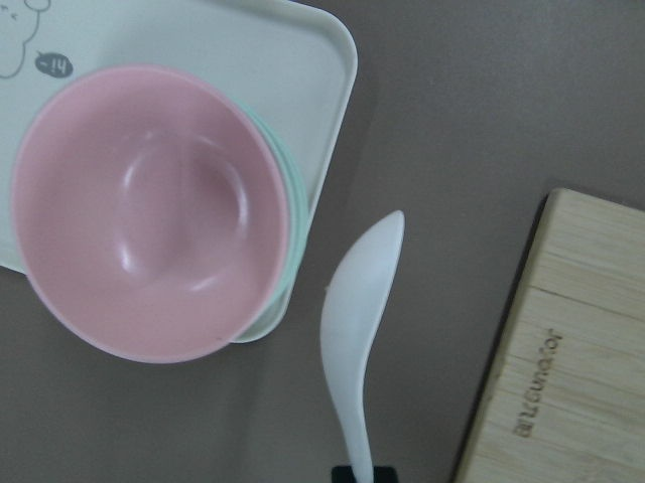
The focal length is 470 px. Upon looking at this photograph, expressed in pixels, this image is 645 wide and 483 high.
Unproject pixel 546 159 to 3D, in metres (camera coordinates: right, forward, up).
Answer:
(0.142, 0.297, 0.051)

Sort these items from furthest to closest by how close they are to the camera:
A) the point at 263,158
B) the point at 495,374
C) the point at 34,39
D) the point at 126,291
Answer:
the point at 34,39 → the point at 495,374 → the point at 126,291 → the point at 263,158

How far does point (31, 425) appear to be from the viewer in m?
0.33

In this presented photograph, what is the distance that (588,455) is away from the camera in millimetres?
289

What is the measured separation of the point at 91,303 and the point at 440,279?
20.6 centimetres

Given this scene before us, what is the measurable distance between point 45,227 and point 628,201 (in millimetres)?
337

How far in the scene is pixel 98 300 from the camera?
0.24 meters

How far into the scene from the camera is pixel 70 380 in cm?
32.3

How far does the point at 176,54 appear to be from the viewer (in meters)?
0.31

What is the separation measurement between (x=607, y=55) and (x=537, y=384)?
8.33 inches

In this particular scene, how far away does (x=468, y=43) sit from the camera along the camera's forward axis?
0.973 ft

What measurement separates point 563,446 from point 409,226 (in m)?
0.17

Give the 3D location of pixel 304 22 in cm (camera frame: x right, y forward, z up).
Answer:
(-1.2, 30.0, 14.0)

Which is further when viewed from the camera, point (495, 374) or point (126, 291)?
point (495, 374)

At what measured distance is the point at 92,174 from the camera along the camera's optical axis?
0.813 feet

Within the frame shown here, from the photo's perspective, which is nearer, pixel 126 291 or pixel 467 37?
pixel 126 291

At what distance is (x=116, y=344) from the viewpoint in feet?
0.74

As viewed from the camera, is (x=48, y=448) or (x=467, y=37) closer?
(x=467, y=37)

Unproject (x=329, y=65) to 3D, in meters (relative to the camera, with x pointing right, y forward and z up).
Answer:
(0.003, 0.301, 0.113)

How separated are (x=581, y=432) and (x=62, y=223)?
12.77 inches

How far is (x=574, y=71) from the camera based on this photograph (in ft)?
0.96

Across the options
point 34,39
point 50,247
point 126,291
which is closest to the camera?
point 50,247
